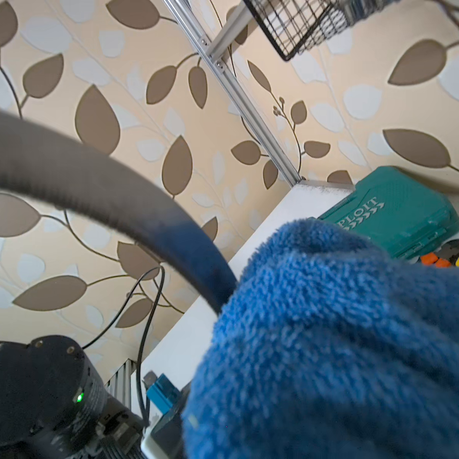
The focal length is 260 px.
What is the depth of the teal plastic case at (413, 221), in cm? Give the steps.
True span ≈ 17.0 cm
Opposite edges: (354, 191), (446, 239)
Span in the image = √((446 - 354)² + (239 - 191)²) = 104 px
Distance from the camera = focal length · true span / span in the image = 260 · 17.0 / 104 = 42.5 cm
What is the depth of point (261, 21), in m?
0.25
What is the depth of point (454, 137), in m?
0.38
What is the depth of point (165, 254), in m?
0.08
